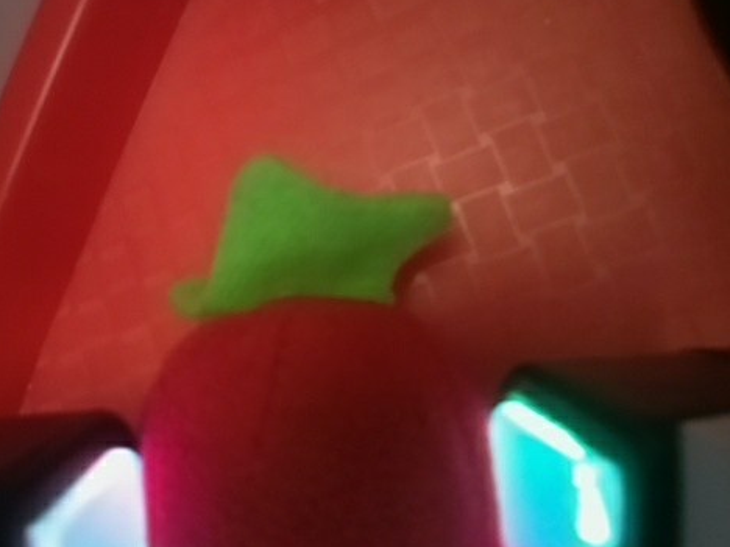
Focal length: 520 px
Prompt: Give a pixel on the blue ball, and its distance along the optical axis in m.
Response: Not visible

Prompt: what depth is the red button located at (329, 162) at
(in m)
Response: Can't see any red button

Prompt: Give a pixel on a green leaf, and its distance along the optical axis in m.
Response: (312, 240), 0.079 meters

